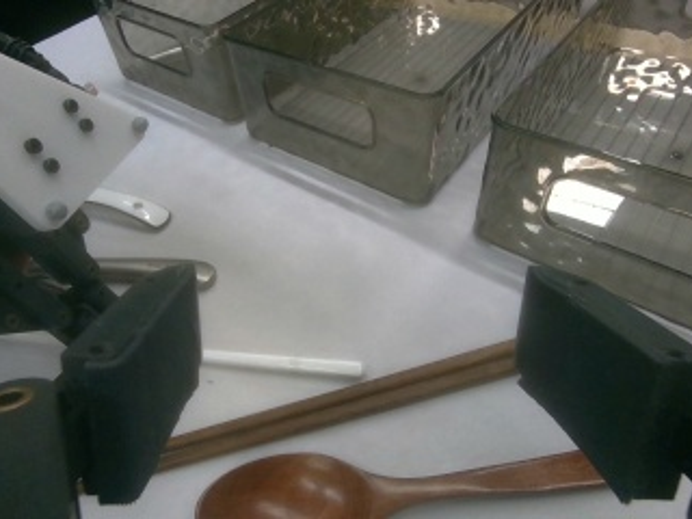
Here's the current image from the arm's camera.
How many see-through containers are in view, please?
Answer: There are three see-through containers in view.
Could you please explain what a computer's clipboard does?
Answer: It temporarily holds copied or cut content so that it can be pasted elsewhere.
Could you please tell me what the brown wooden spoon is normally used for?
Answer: Eating, stirring or serving food
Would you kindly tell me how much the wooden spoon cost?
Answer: Sorry, I can't tell from the photo.
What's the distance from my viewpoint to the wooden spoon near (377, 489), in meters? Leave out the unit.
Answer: 0.18
